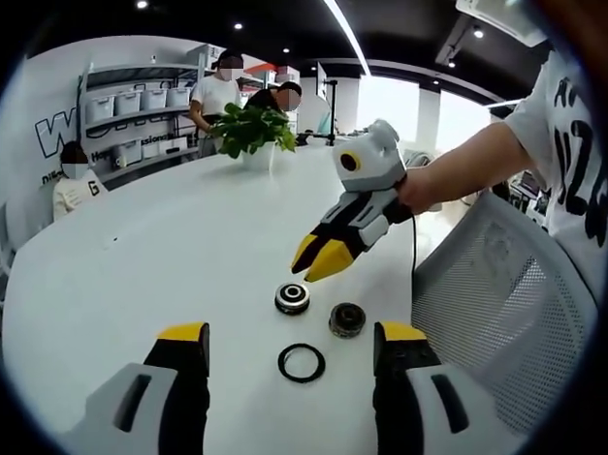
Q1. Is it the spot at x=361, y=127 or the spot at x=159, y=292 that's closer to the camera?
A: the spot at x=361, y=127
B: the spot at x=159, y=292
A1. B: the spot at x=159, y=292

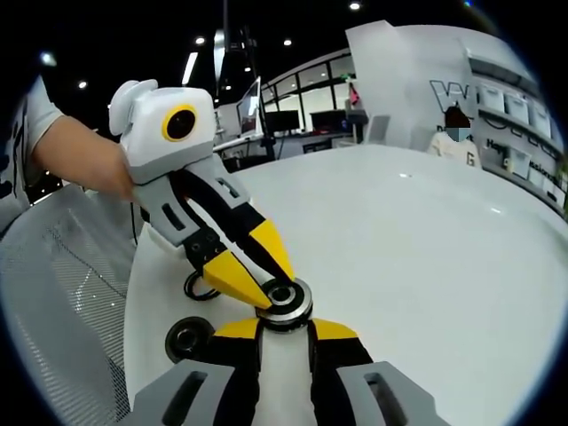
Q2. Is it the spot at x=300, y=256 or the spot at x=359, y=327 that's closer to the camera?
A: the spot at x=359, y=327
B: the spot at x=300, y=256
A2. A: the spot at x=359, y=327

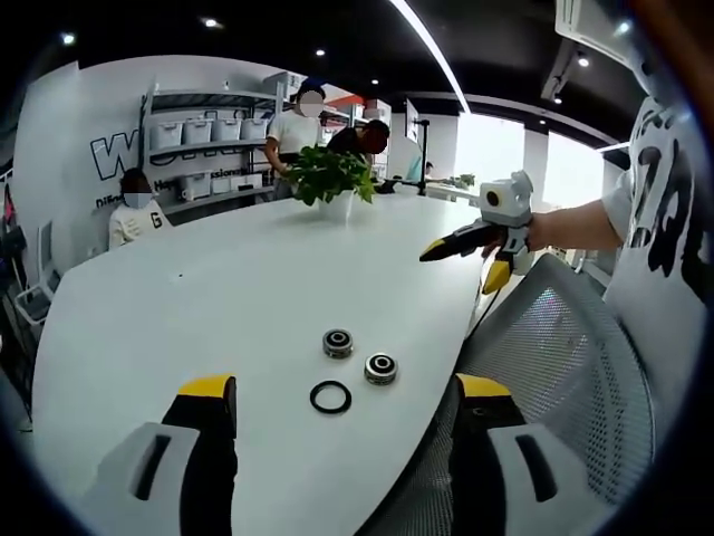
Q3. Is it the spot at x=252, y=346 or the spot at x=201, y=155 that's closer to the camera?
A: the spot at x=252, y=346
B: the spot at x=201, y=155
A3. A: the spot at x=252, y=346

